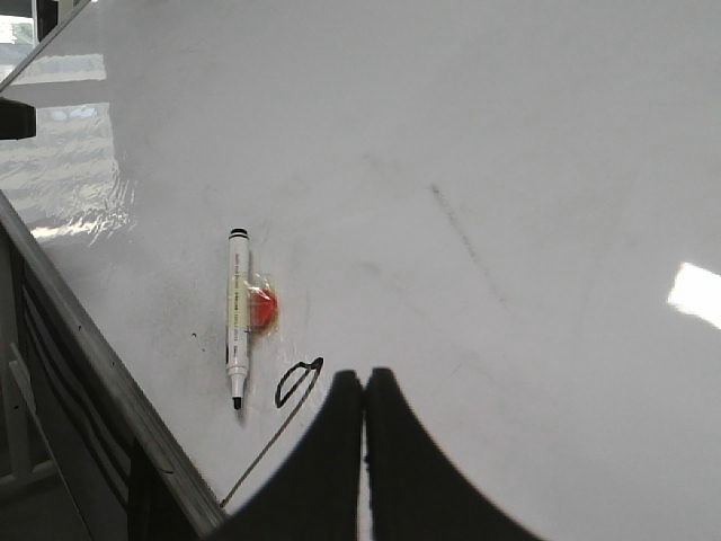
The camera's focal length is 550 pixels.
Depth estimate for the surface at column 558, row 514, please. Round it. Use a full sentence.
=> From where the picture was taken, the surface at column 558, row 514 is about 11 inches away.
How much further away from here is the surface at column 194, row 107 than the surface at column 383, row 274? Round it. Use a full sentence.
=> The distance from the camera to the surface at column 194, row 107 exceeds that to the surface at column 383, row 274 by 8 inches.
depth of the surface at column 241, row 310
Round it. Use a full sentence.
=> Looking through the camera, the surface at column 241, row 310 is about 16 inches away.
